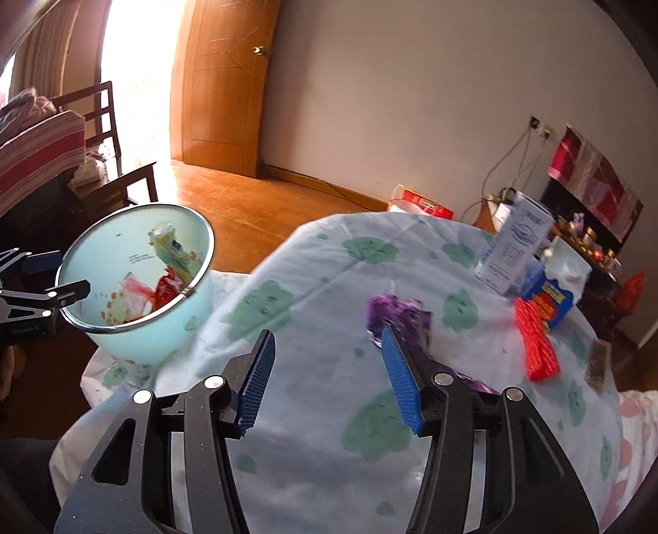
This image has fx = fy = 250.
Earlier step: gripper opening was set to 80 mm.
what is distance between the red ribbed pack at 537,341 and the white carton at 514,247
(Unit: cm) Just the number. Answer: 12.3
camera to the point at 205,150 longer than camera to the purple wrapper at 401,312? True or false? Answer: True.
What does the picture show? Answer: A robot gripper is over a table with a pale, green-patterned cover, holding a purple wrapper, a red bundle and a white box, with a bin of wrappers to the left and an open wooden door behind.
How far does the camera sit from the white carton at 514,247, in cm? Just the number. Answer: 25.8
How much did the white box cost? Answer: Can't tell from the photo.
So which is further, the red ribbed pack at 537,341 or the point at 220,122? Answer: point at 220,122
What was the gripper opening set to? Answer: The gripper opening was set to 80 mm.
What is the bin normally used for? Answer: Holding trash.
